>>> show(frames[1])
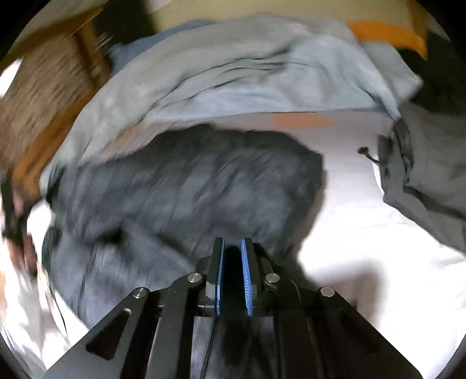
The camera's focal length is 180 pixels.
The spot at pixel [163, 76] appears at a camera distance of 48cm.
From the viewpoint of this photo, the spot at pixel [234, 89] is 39cm away.
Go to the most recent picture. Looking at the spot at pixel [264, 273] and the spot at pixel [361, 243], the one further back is the spot at pixel [361, 243].
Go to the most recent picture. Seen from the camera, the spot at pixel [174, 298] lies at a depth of 6cm.
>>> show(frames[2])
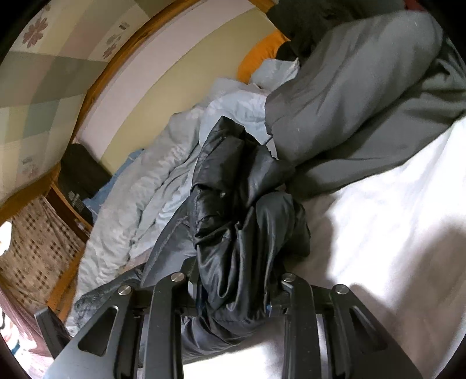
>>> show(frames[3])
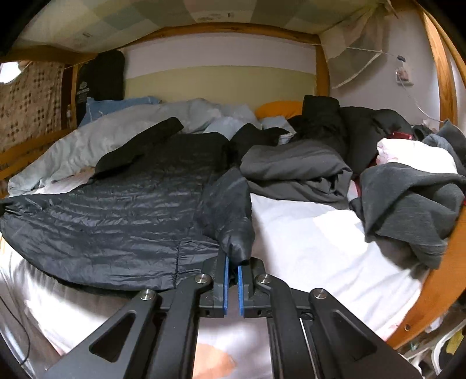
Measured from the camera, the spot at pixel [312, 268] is 22cm away.
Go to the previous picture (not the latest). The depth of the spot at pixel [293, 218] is 10cm.
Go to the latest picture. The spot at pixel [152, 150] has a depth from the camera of 69cm.
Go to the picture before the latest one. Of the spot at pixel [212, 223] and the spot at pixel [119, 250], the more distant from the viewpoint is the spot at pixel [119, 250].
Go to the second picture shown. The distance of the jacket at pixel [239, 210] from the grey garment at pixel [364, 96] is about 14cm.
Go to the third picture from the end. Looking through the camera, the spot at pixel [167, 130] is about 39cm away.
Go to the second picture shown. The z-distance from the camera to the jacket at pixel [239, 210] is 10cm.
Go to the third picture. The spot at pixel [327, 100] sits 60cm from the camera.
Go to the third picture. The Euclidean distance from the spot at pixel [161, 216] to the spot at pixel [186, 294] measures 28cm.
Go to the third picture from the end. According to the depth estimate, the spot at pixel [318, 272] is 15cm from the camera.
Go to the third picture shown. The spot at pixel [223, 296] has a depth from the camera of 7cm.
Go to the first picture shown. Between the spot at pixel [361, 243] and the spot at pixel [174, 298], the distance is 19cm.
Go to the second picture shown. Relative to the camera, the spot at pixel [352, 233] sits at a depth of 10cm.
